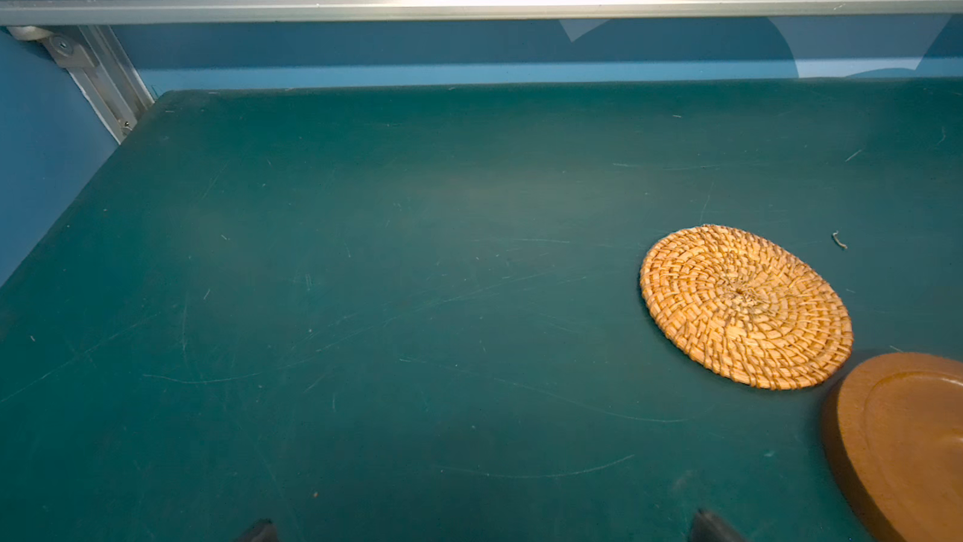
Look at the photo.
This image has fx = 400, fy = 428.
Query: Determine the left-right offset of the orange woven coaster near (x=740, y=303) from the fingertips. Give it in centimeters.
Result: 14.3 centimeters right.
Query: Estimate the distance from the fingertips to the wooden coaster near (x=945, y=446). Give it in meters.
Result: 0.211 meters.
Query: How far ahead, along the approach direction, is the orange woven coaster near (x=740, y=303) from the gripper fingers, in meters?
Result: 0.133 meters.
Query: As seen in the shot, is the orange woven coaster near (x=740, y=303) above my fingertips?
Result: Yes.
